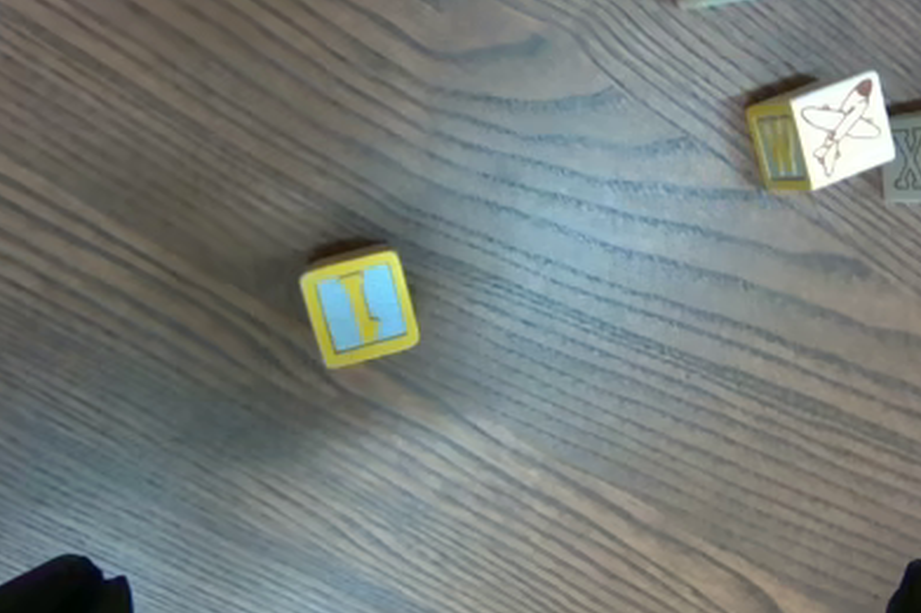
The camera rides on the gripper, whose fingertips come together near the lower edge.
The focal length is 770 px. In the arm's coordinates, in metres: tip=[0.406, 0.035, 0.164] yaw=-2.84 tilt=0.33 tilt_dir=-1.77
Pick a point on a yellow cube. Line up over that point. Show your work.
Yellow cube: at (360, 311)
Where the gripper would land: (397, 349)
Offset right in the picture ≈ -0.013 m
Offset up in the picture ≈ 0.018 m
Picture right, in the arm's axes = (cos(yaw), sin(yaw)) = (cos(-2.84), sin(-2.84)) = (-0.955, -0.297)
Picture up, in the arm's axes = (-sin(yaw), cos(yaw)) = (0.297, -0.955)
Move = offset right × picture right + offset up × picture up = -0.013 × (-0.955, -0.297) + 0.018 × (0.297, -0.955) = (0.018, -0.013) m
New position = tip + move = (0.406, 0.035) + (0.018, -0.013) = (0.424, 0.022) m
Distance to move = √(0.018² + (-0.013)²) = 0.022 m
Lined up already (within 0.02 m)? 0.022 ≥ 0.02, so no
